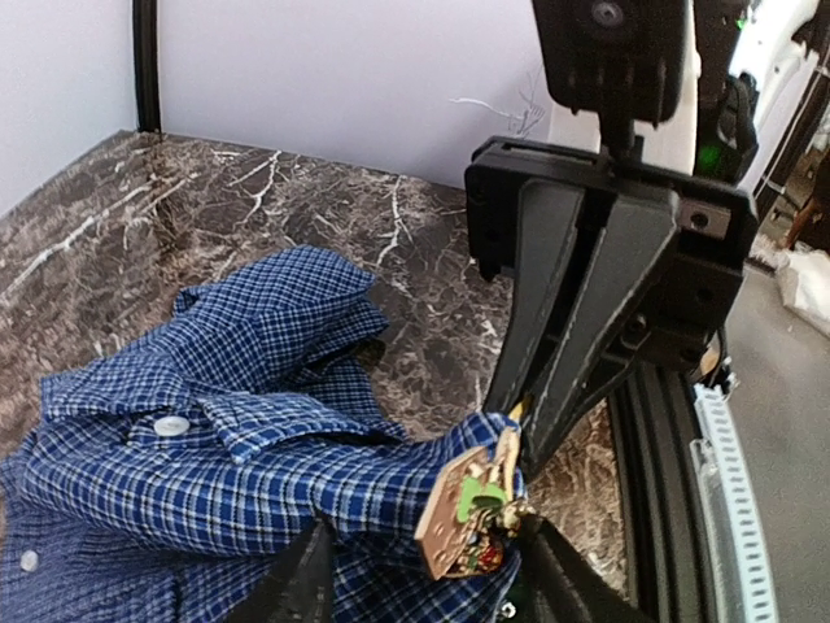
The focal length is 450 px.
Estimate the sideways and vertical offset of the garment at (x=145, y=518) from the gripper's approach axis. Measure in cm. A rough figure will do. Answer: 10 to the left, 3 down
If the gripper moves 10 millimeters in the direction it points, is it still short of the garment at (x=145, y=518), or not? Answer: Yes
